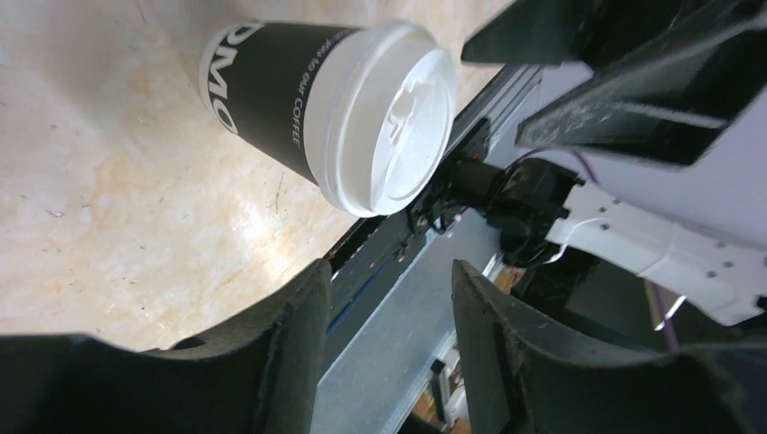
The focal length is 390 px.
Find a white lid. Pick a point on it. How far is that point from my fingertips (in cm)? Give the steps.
Where the fingertips would meet: at (389, 268), depth ≈ 14.9 cm
White lid: at (392, 108), depth ≈ 14.9 cm
Ahead = object depth − fingertip depth = 14.9 − 14.9 = 0.0 cm
Right of the fingertips ≈ 0.1 cm
Down from the fingertips ≈ -6.0 cm
Distance = √(ahead² + right² + down²) = √(0.0² + 0.1² + (-6.0)²) = 6.0 cm
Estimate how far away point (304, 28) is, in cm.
17.6
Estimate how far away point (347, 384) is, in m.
0.510
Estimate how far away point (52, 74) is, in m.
0.158
